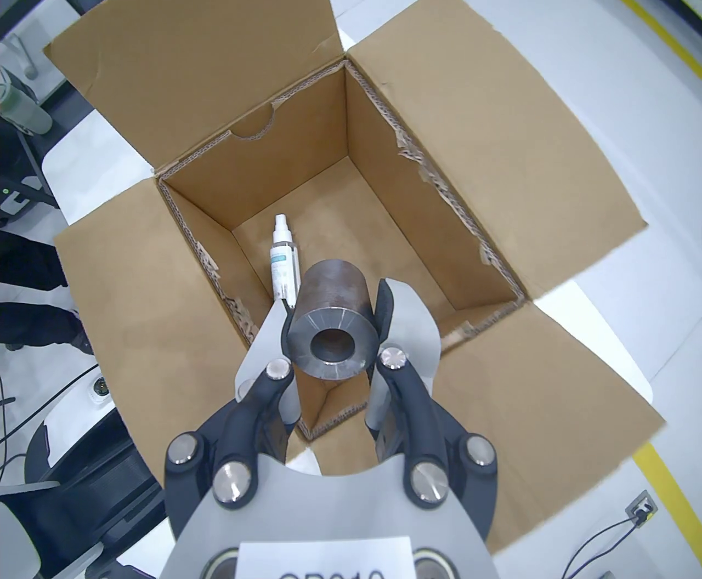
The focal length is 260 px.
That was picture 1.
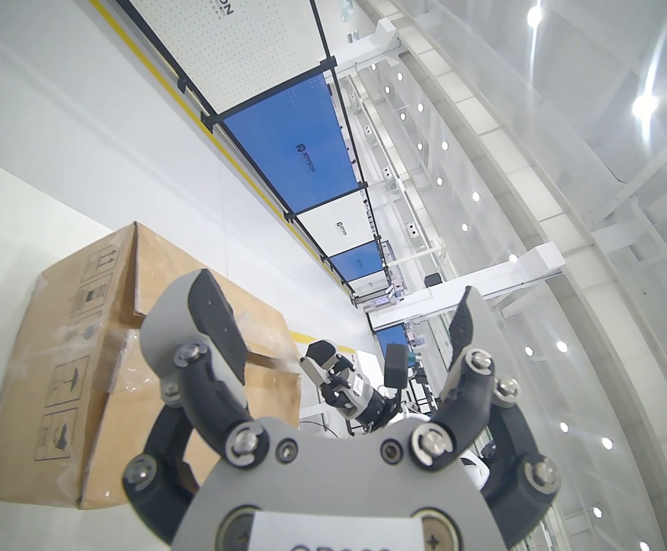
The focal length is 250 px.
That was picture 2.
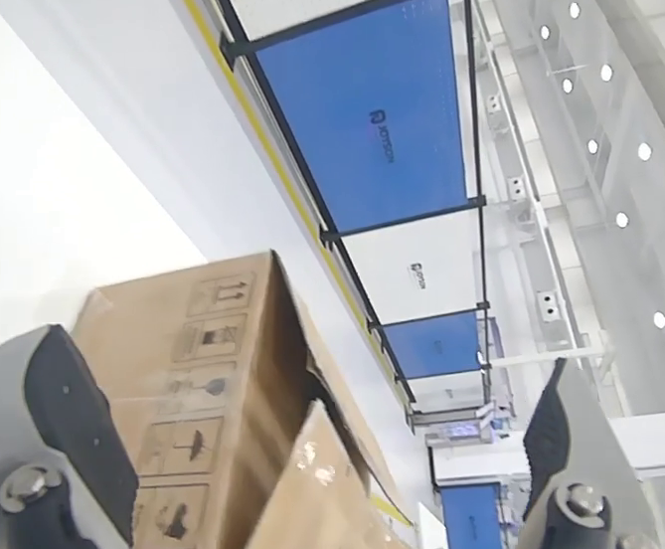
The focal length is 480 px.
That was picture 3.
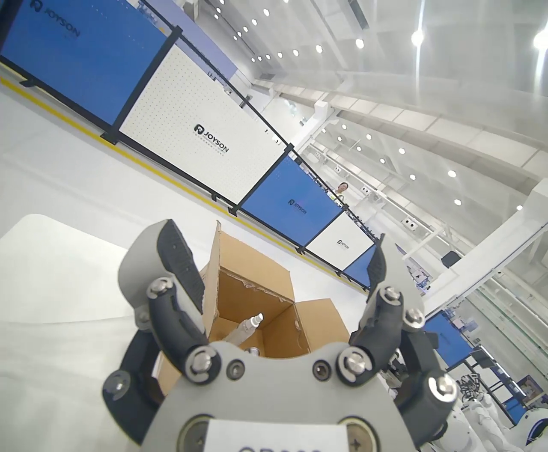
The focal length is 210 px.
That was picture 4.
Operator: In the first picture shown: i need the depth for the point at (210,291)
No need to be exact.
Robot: 24 cm.
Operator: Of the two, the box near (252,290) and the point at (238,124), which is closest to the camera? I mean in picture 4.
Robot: The box near (252,290).
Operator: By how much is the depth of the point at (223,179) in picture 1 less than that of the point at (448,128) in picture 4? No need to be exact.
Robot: 725 cm.
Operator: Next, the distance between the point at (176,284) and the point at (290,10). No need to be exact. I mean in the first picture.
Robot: 26 cm.
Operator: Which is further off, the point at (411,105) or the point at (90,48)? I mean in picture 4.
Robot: The point at (411,105).
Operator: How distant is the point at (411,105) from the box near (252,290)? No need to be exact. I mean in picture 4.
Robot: 1156 cm.
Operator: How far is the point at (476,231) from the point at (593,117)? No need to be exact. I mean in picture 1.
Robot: 143 cm.
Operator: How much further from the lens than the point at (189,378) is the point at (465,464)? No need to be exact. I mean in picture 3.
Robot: 714 cm.
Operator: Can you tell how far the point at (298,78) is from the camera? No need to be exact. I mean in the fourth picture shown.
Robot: 1140 cm.
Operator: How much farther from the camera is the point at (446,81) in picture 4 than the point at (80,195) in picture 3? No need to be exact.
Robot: 659 cm.
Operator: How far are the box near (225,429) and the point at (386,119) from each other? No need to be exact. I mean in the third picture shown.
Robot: 274 cm.
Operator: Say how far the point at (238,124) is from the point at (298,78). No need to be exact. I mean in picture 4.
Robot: 1184 cm.
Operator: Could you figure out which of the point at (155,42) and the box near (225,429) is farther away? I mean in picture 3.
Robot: The point at (155,42).
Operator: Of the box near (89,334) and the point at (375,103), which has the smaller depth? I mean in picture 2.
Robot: The box near (89,334).
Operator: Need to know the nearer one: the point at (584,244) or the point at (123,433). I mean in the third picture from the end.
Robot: The point at (123,433).
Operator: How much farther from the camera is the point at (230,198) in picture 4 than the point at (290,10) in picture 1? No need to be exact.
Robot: 246 cm.
